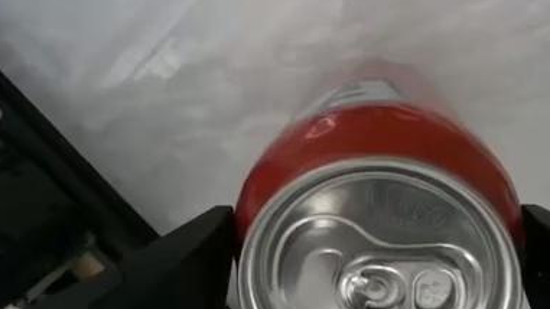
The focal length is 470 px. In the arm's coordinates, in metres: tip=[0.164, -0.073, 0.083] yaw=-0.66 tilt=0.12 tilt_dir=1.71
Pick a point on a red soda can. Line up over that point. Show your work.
Red soda can: at (378, 146)
Spot straight below the gripper: (366, 224)
Gap right in the picture ≈ 0.001 m
Gap up in the picture ≈ 0.025 m
Picture right, in the arm's axes = (cos(yaw), sin(yaw)) = (cos(-0.66), sin(-0.66)) = (0.790, -0.613)
Picture up, in the arm's axes = (-sin(yaw), cos(yaw)) = (0.613, 0.790)
Move = gap right × picture right + gap up × picture up = 0.001 × (0.790, -0.613) + 0.025 × (0.613, 0.790) = (0.016, 0.019) m
Goal = tip + move = (0.164, -0.073) + (0.016, 0.019) = (0.180, -0.054) m
Length of the move = √(0.016² + 0.019²) = 0.025 m
Lined up before the move (within 0.02 m)? 0.025 ≥ 0.02, so no
